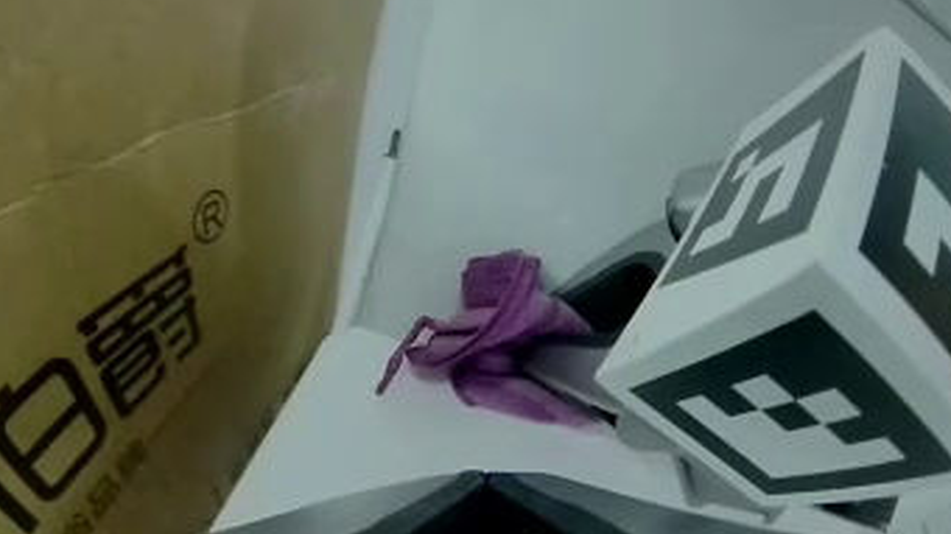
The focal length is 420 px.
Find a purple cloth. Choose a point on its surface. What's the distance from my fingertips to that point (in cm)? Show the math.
Where the fingertips would meet: pixel (508, 462), depth ~ 11.0 cm
Purple cloth: pixel (507, 314), depth ~ 19.2 cm
Ahead = object depth - fingertip depth = 19.2 - 11.0 = 8.2 cm
Right of the fingertips ~ 0.5 cm
Down from the fingertips ~ -3.2 cm
Straight-line distance = sqrt(ahead**2 + right**2 + down**2) = sqrt(8.2**2 + 0.5**2 + (-3.2)**2) = 8.8 cm
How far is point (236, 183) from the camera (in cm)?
25.4
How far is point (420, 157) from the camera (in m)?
0.23
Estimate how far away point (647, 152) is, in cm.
19.9
